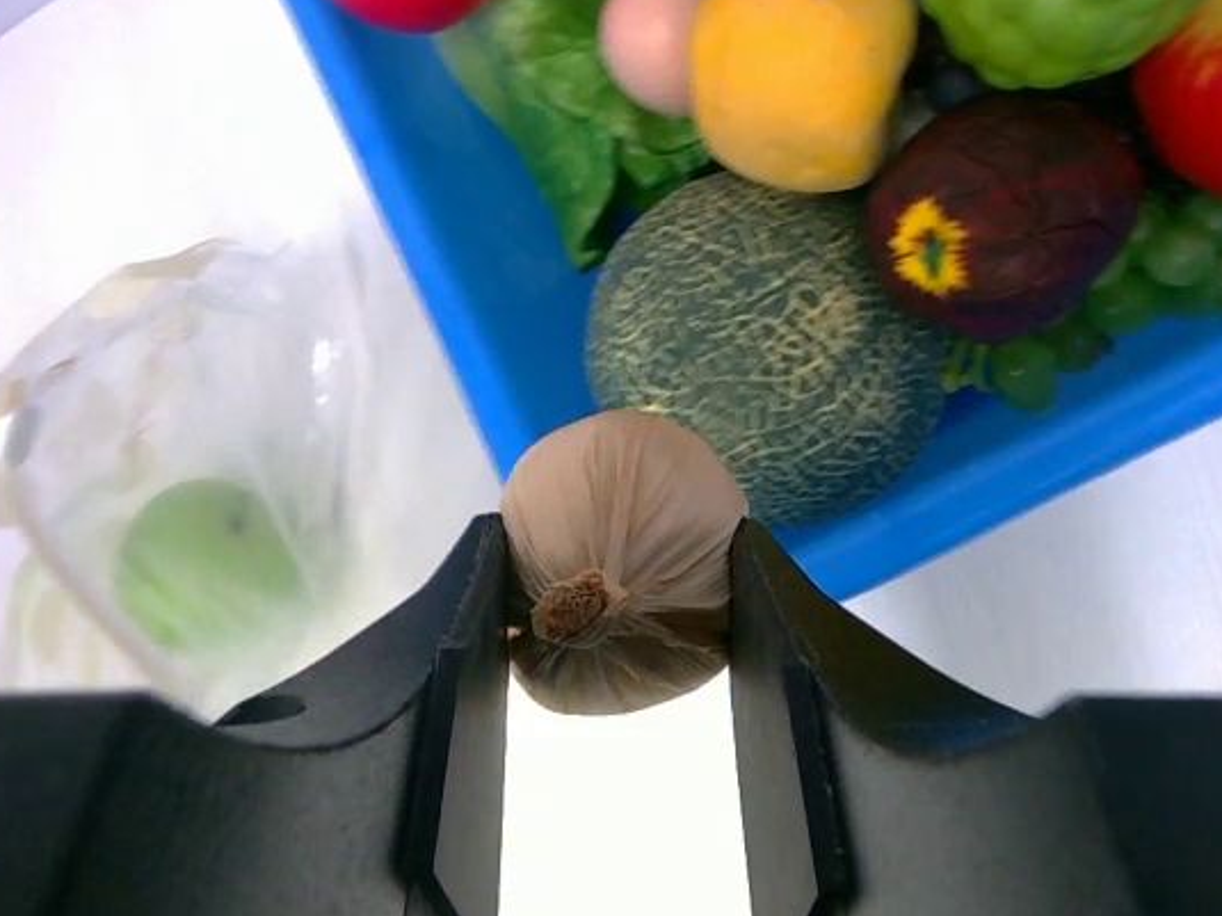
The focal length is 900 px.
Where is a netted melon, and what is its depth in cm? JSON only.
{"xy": [775, 352], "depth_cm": 24.4}
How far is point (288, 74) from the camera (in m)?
0.477
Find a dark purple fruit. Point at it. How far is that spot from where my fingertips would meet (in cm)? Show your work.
Where the fingertips would meet: pixel (624, 535), depth ≈ 14.9 cm
Dark purple fruit: pixel (1006, 204), depth ≈ 20.8 cm
Ahead = object depth - fingertip depth = 20.8 - 14.9 = 5.9 cm
Right of the fingertips ≈ 8.9 cm
Down from the fingertips ≈ -7.0 cm
Distance = sqrt(ahead^2 + right^2 + down^2) = sqrt(5.9^2 + 8.9^2 + (-7.0)^2) = 12.8 cm
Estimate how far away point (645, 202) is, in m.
0.340
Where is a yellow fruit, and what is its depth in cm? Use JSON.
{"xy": [798, 62], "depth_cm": 22.2}
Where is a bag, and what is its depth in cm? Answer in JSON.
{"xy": [170, 432], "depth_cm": 49.9}
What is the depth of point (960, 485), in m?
0.227
